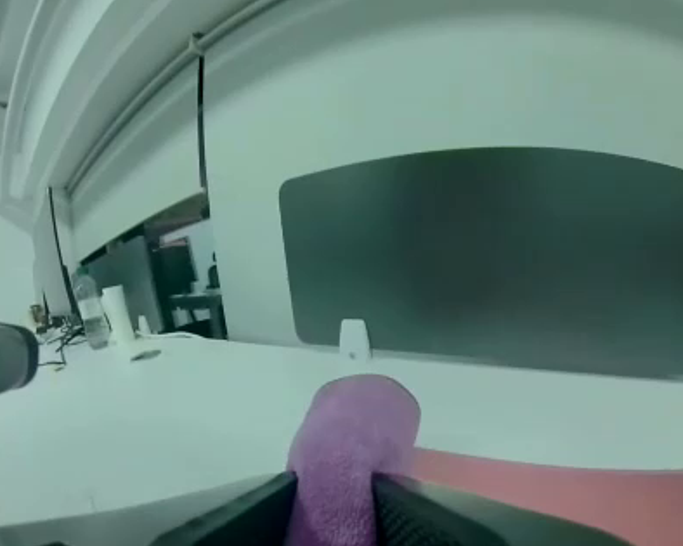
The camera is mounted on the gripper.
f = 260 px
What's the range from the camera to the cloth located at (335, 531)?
Approx. 2.5 inches
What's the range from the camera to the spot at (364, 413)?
Approx. 4.3 inches
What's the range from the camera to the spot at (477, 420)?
Approx. 7.4 inches
